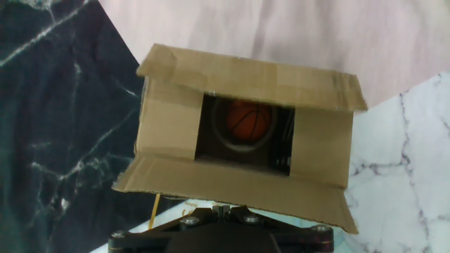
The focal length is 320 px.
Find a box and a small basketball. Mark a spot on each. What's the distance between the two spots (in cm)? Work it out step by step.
Box: at (186, 74), depth ≈ 29.5 cm
Small basketball: at (249, 117), depth ≈ 39.2 cm
Offset across the image ≈ 7.5 cm
Depth offset = 39.2 − 29.5 = 9.7 cm
Distance = √(offset across the image² + depth offset²) = √(7.5² + 9.7²) = 12.3 cm
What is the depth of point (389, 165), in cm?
44.8
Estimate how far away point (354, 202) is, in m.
0.45
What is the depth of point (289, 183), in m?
0.32
